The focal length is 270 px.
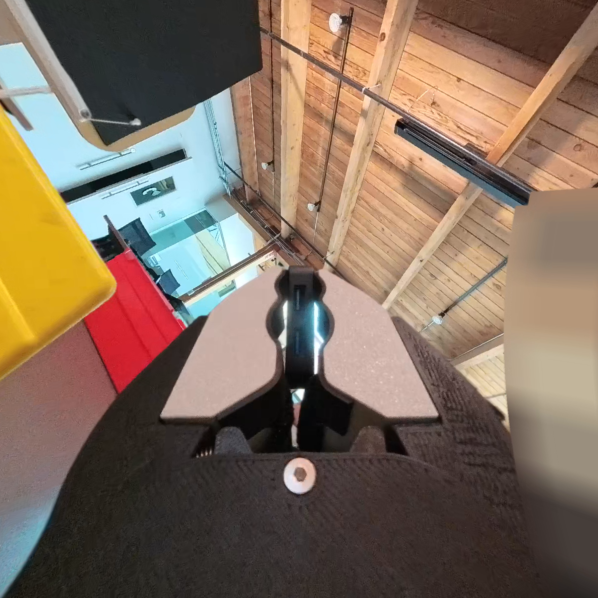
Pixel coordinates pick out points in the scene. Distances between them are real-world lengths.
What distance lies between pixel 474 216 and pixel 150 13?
2.904m

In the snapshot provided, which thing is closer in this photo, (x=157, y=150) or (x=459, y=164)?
(x=459, y=164)

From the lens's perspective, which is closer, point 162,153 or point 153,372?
point 153,372

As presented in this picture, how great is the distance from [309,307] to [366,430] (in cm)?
7.2

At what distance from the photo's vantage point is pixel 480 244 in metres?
2.662

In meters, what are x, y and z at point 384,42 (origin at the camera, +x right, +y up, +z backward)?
(0.680, 2.047, -2.070)

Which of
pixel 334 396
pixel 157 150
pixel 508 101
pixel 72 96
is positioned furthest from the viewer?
pixel 157 150

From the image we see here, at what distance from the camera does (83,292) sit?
0.289 feet

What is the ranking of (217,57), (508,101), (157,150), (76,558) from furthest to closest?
(157,150)
(508,101)
(217,57)
(76,558)

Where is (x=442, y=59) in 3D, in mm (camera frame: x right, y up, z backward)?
(1147, 1908, -2071)

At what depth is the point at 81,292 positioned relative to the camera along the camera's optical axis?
0.088 m

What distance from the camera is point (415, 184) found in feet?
9.373

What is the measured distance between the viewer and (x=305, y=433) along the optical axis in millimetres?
124

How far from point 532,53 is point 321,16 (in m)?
2.040

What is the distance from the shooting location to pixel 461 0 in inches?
70.96

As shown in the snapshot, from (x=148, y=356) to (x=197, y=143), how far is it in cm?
561.6

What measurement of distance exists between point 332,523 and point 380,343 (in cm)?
4.9

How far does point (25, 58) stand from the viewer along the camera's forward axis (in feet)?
9.767

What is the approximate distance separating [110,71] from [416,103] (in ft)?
9.234

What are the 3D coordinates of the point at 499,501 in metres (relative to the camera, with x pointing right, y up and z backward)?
(0.037, -0.037, -0.050)

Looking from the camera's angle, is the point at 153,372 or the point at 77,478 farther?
the point at 153,372

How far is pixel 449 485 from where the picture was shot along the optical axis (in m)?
0.049

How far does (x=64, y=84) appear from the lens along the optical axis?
362 mm
